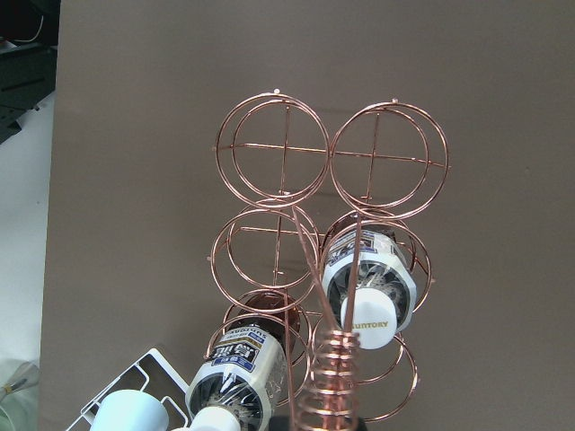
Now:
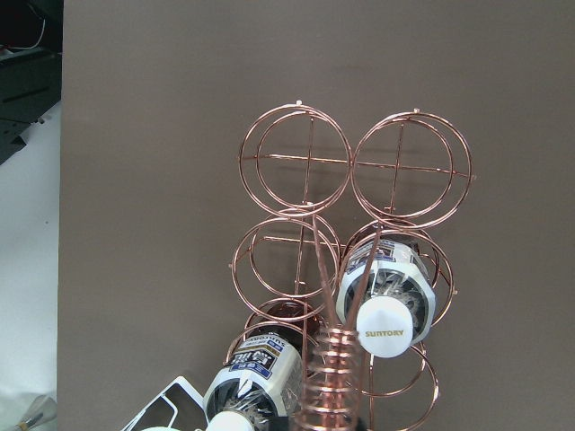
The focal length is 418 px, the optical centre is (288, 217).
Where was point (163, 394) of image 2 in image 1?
[136, 364]
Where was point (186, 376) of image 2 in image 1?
[159, 348]
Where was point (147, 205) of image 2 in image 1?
[130, 191]
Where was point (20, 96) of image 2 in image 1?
[16, 84]
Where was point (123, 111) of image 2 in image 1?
[111, 104]
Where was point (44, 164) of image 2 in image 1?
[37, 148]
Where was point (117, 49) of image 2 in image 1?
[108, 47]
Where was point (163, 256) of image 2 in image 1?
[142, 239]
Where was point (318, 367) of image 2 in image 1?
moved
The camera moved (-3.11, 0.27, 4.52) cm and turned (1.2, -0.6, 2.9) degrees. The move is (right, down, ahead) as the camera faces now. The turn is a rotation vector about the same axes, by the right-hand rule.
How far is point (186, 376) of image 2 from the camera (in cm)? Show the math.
Match in image 1: (159, 348)
Lens distortion: small
Without the rotation = (159, 348) rotated by (-1.2, 0.6, -2.9) degrees = (170, 364)
Shift in x = 170 - 186 = -16 px
Pixels from centre = 170 - 288 = -118 px
Depth = (focal length × move right - pixels from centre × move ahead) / shift = (418 × (-3.11) - (-118) × 4.52) / (-16) = (-1299.98 - (-533.36)) / (-16) = -766.62 / (-16) = 47.9 cm
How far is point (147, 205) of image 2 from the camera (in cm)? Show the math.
Match in image 1: (130, 191)
Lens distortion: small
Without the rotation = (130, 191) rotated by (-1.2, 0.6, -2.9) degrees = (134, 208)
Shift in x = 134 - 147 = -13 px
Pixels from centre = 134 - 288 = -154 px
Depth = (focal length × move right - pixels from centre × move ahead) / shift = (418 × (-3.11) - (-154) × 4.52) / (-13) = (-1299.98 - (-696.08)) / (-13) = -603.9 / (-13) = 46.5 cm
